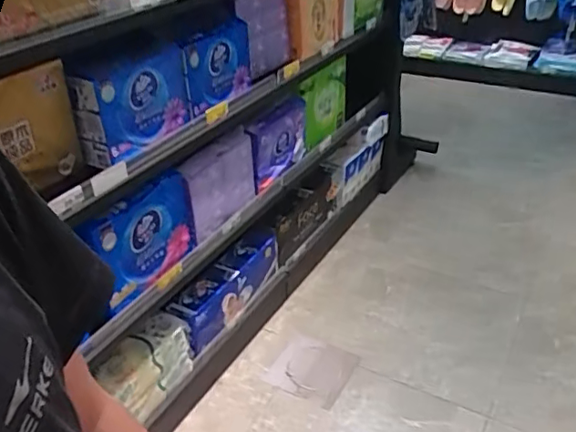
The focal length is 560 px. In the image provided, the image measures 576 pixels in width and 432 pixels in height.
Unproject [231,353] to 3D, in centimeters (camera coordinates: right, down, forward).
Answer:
(-19.6, 47.2, 193.8)

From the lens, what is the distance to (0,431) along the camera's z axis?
9.38 inches

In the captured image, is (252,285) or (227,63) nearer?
(227,63)

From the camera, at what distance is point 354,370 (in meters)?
1.86

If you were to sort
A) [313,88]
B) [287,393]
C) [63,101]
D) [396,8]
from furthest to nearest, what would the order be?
[396,8] → [313,88] → [287,393] → [63,101]

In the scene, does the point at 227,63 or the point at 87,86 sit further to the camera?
the point at 227,63

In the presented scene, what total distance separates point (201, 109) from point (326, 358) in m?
0.95

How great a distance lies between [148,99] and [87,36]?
186mm

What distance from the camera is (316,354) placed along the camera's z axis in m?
1.96

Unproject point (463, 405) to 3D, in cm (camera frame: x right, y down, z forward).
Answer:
(54.0, 58.3, 173.3)

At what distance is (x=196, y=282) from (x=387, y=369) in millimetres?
691

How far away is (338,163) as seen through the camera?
97.90 inches

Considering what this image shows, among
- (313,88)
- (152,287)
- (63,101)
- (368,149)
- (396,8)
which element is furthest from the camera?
(368,149)

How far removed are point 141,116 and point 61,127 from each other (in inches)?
7.24

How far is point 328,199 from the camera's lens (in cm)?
244.8

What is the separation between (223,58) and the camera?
4.991 feet

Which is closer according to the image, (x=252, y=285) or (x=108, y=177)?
(x=108, y=177)

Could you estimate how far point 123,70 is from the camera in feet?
4.00

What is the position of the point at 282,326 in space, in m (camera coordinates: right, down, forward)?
(-0.022, 0.410, 2.084)

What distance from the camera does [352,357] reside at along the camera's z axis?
1922mm

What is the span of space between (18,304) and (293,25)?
69.59 inches

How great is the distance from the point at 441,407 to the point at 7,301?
1.68 m

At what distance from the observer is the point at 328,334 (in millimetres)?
2027
